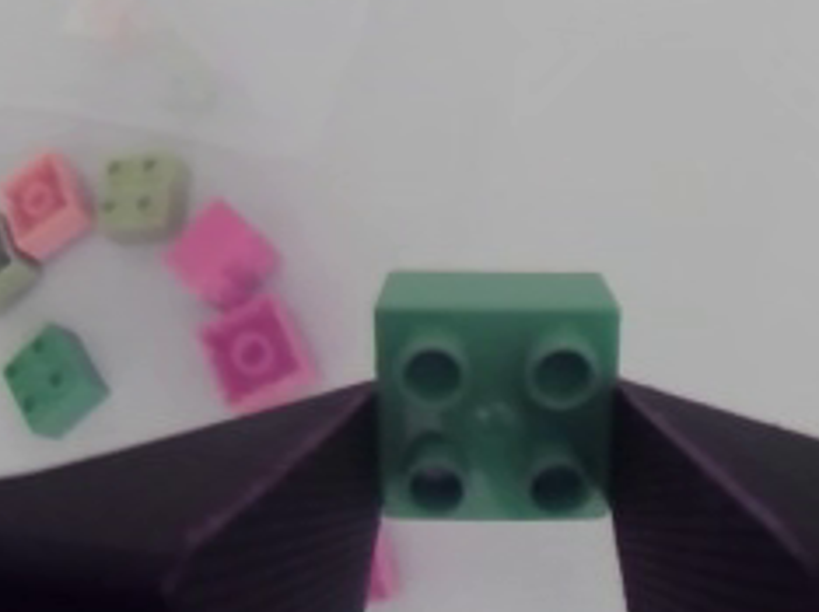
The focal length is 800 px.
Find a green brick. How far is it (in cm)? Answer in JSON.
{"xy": [498, 403], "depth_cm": 9.8}
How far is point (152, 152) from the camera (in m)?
0.31
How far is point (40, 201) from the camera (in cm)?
28.8
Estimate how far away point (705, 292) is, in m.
0.27
